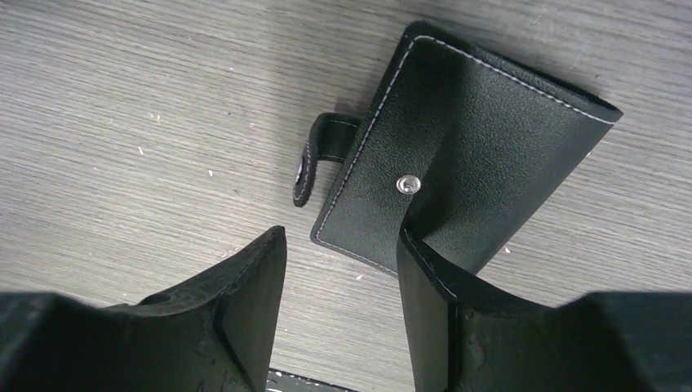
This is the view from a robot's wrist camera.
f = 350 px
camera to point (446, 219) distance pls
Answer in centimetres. 13.6
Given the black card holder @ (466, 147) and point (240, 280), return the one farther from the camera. black card holder @ (466, 147)
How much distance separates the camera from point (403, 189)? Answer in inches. 5.2
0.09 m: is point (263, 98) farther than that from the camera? yep
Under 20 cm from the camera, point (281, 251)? yep
